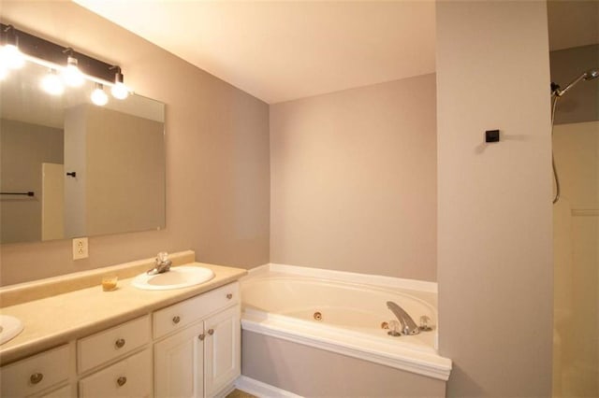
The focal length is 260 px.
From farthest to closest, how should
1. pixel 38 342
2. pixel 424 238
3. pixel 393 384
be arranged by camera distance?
pixel 424 238, pixel 393 384, pixel 38 342

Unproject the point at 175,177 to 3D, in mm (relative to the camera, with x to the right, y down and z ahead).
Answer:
(-944, -167, 1993)

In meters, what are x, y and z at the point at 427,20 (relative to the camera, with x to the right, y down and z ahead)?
(0.80, -1.13, 1.64)

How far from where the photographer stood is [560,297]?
1865 millimetres

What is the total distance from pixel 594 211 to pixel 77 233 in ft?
10.8

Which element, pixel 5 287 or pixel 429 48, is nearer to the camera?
pixel 5 287

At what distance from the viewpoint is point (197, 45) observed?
190 centimetres

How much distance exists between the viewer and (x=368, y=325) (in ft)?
7.61

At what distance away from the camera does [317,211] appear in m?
2.82

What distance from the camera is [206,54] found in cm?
202

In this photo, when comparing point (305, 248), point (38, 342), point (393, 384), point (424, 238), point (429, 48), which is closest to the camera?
point (38, 342)

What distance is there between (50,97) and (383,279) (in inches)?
107

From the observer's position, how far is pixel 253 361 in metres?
1.85

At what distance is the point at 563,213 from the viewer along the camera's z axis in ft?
6.14

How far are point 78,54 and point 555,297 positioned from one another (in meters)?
3.48

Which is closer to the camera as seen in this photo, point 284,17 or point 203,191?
point 284,17

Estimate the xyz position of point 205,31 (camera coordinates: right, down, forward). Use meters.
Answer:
(-0.63, -1.12, 1.74)

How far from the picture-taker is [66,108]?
1.45 metres

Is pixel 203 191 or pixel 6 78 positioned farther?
pixel 203 191

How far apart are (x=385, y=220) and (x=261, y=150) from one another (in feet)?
4.94

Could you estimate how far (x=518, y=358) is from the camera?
1239 millimetres

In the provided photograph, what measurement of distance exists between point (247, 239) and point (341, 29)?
6.56 feet

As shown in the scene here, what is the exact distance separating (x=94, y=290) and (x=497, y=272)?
2065mm
